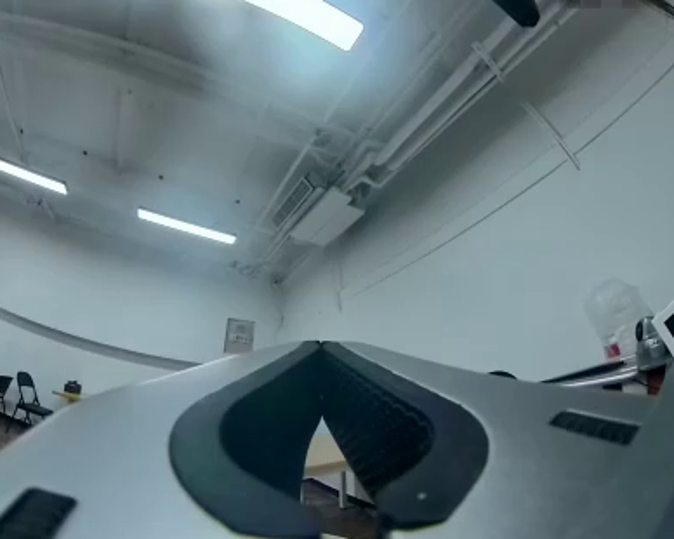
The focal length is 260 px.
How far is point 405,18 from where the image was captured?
1.531 meters

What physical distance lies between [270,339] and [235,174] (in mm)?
3034

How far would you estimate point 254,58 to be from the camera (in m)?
1.772

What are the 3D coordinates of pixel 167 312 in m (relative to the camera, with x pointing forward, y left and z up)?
(3.817, 2.681, -0.775)

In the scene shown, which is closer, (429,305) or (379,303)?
(429,305)

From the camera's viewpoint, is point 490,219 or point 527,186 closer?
point 527,186

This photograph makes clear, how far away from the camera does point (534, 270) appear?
4.836ft

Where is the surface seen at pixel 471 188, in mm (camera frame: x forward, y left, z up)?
(1929, -1108, 623)

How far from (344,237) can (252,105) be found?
2.029 metres

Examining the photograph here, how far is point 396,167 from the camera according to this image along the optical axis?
2.083 meters

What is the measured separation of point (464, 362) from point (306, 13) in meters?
2.491

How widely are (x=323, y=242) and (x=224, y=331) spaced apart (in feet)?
7.905

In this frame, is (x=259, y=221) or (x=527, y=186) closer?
(x=527, y=186)

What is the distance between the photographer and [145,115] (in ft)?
6.769

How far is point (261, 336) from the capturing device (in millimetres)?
4661

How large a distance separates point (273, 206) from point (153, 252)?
2380 mm

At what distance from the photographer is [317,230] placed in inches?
123.79

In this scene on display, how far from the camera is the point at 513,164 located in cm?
161.4

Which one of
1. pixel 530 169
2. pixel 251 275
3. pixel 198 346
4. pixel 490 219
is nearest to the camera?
pixel 530 169

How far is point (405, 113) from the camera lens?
7.539 ft

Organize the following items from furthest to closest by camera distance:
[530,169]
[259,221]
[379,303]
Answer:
[259,221]
[379,303]
[530,169]

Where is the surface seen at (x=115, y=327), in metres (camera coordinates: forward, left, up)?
(3.282, 3.280, -1.029)

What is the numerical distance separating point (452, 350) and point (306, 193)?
75.94 inches
